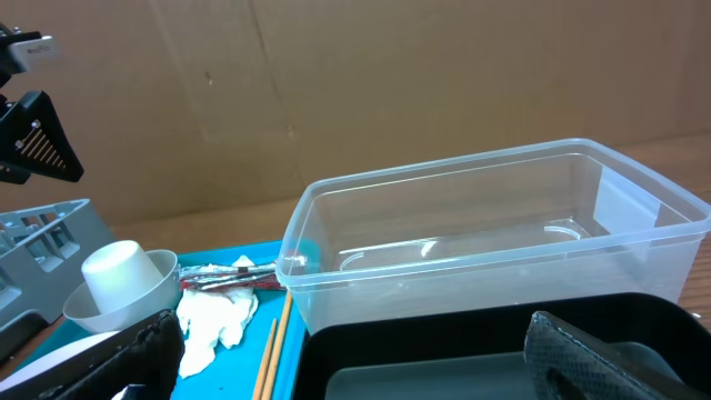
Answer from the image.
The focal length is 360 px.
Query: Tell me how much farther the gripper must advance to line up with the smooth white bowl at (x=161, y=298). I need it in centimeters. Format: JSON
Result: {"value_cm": 23.6}
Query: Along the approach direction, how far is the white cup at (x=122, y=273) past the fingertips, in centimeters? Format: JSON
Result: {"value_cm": 23.5}
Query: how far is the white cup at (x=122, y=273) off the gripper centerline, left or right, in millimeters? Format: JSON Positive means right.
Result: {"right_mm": -242}
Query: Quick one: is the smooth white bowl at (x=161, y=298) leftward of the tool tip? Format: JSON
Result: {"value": true}
